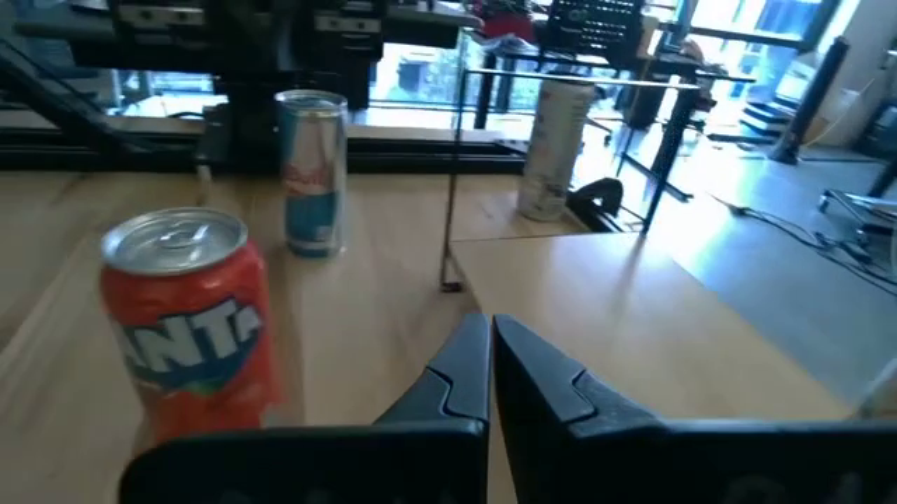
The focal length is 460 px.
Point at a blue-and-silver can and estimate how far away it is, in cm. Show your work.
Position in the image: (311, 172)
Endpoints: (313, 90), (313, 256)
Apparent size = 256 - 90 = 166 px
Physical size ~ 13.9 cm
Distance = focal length * physical size / apparent size = 460 * 13.9 / 166 = 38.5 cm
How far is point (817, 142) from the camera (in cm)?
443.0
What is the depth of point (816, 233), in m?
2.764
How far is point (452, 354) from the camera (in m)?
0.079
